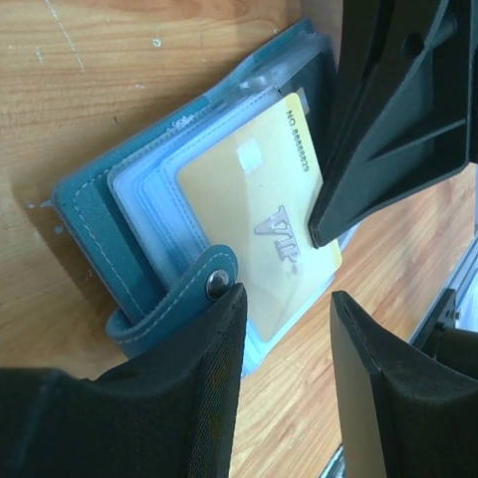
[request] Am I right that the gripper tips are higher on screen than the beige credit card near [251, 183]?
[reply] No.
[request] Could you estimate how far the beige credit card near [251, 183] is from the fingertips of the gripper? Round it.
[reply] The fingertips are 4 centimeters from the beige credit card near [251, 183].
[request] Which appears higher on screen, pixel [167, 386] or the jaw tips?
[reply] The jaw tips are higher in the photo.
